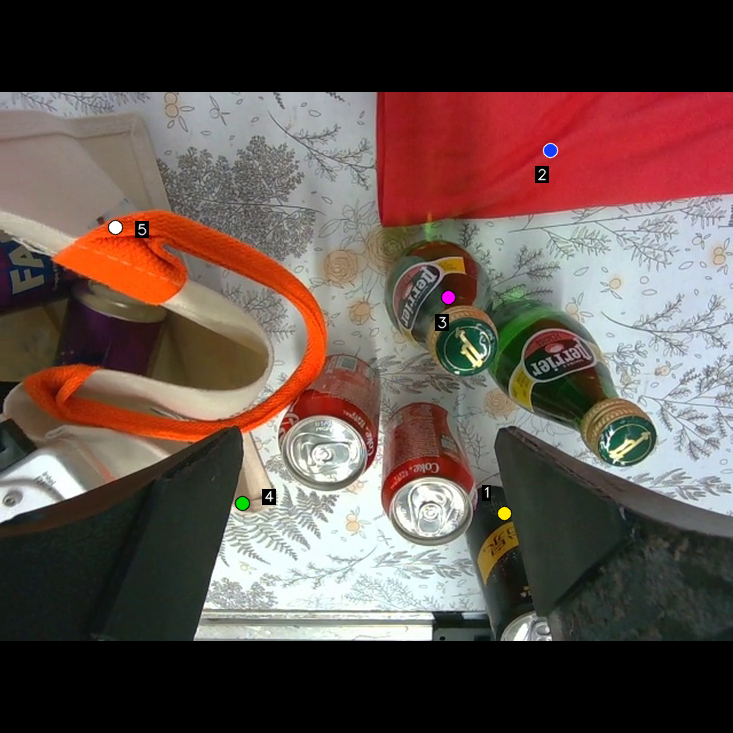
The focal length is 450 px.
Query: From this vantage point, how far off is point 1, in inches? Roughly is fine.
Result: 14
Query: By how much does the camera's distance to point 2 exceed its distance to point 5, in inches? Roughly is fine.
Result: 6
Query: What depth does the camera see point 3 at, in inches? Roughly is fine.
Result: 8
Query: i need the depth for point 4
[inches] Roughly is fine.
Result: 16
